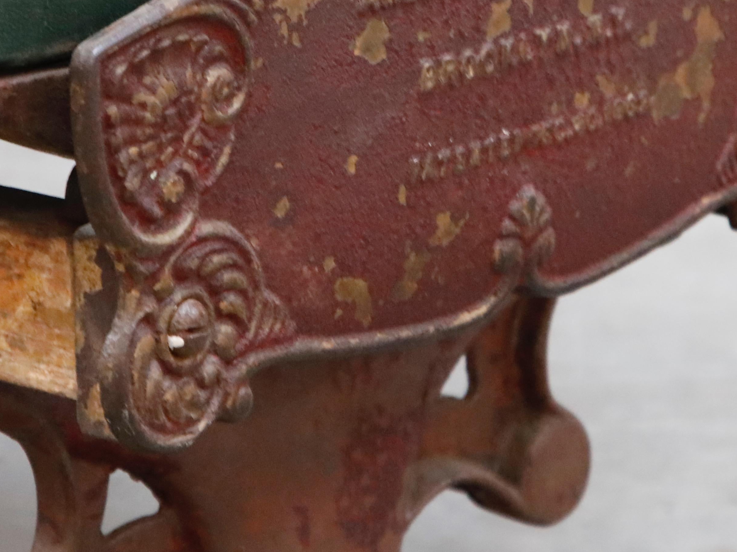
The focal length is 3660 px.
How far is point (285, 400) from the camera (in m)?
1.605
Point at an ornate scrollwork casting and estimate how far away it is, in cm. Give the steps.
Position in the image: (169, 231)
Edges: (169, 448), (190, 10)
Span in the image = sqrt((190 - 169)^2 + (448 - 10)^2) = 439 px
True span ≈ 16.5 cm
Depth = focal length * true span / span in the image = 3660 * 16.5 / 439 = 137.6 cm
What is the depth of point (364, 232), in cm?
145.5
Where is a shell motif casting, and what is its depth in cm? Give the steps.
Position in the image: (172, 123)
Edges: (143, 241), (198, 21)
Span in the image = sqrt((198 - 143)^2 + (241 - 21)^2) = 227 px
True span ≈ 8.5 cm
Depth = focal length * true span / span in the image = 3660 * 8.5 / 227 = 137.0 cm
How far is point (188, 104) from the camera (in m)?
1.362
